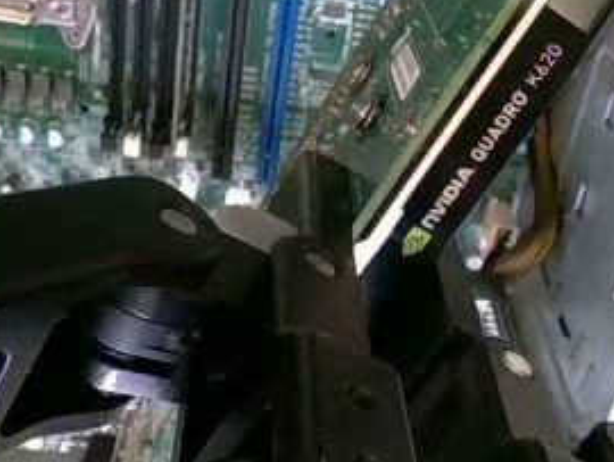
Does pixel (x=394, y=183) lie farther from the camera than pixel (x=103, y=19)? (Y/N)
N
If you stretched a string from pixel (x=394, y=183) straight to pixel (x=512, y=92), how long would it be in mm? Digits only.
21
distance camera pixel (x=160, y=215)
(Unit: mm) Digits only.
108
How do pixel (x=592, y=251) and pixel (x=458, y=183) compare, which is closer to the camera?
pixel (x=458, y=183)
